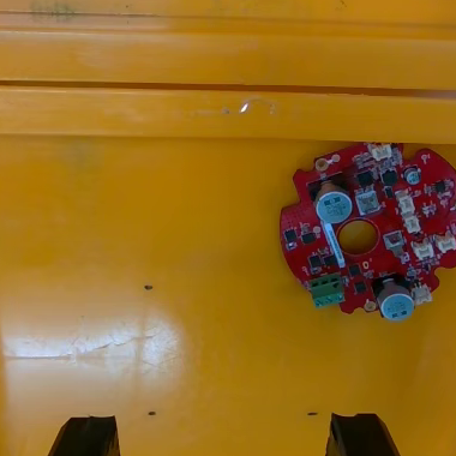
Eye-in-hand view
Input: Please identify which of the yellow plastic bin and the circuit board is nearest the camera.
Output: the yellow plastic bin
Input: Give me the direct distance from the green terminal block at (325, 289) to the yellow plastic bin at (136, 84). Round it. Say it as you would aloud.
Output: fourteen centimetres
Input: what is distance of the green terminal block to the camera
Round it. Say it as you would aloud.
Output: twenty-three centimetres
